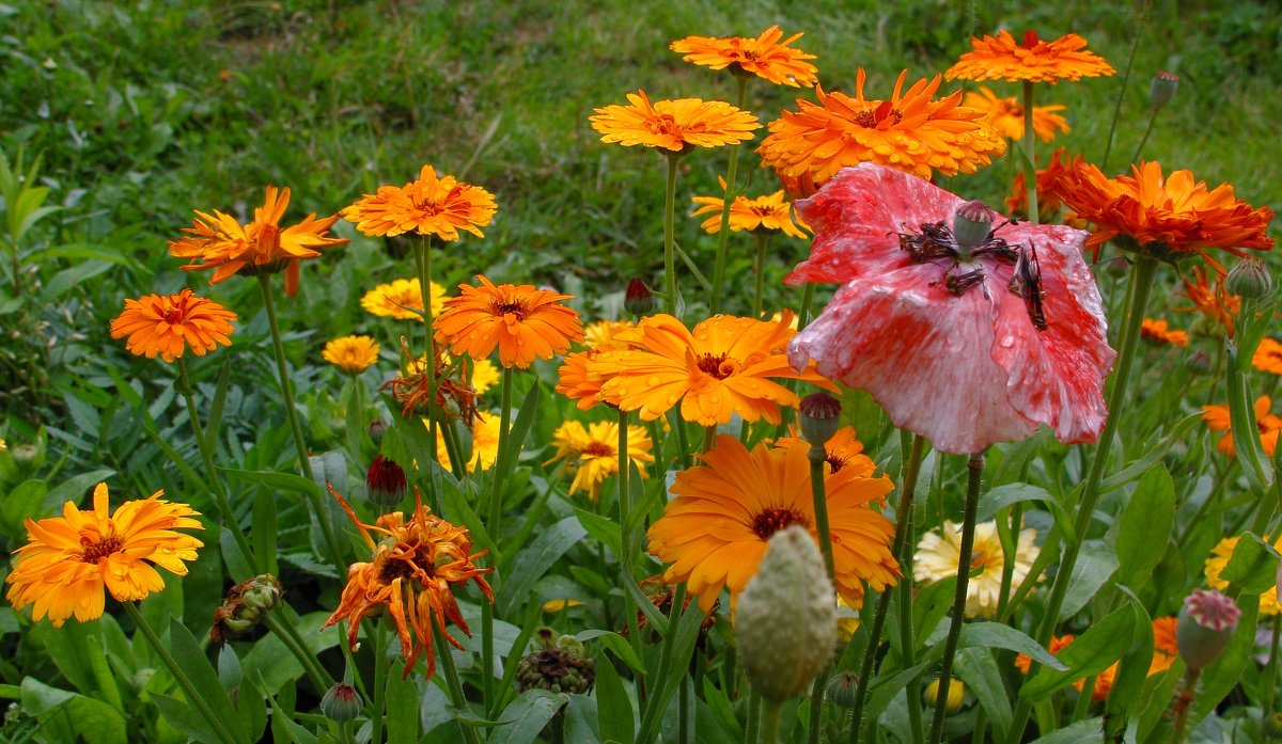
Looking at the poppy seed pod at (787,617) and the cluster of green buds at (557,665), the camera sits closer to the poppy seed pod.
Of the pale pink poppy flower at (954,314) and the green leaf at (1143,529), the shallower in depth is the pale pink poppy flower.
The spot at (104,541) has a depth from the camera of 18.9 inches.
